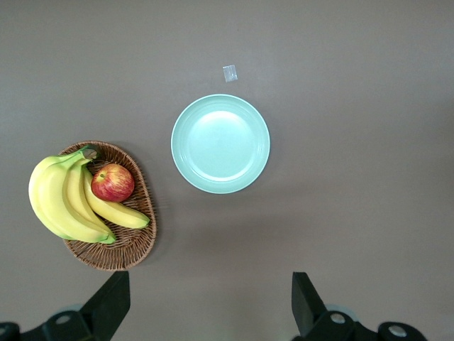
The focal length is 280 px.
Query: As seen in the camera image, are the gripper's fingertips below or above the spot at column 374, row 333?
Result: Above
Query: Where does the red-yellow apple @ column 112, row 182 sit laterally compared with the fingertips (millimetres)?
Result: Left by 211 mm
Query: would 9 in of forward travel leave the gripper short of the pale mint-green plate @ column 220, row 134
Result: Yes
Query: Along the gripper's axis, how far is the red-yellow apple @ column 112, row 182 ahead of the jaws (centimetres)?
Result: ~35.7 cm
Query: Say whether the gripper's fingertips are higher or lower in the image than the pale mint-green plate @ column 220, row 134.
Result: Lower
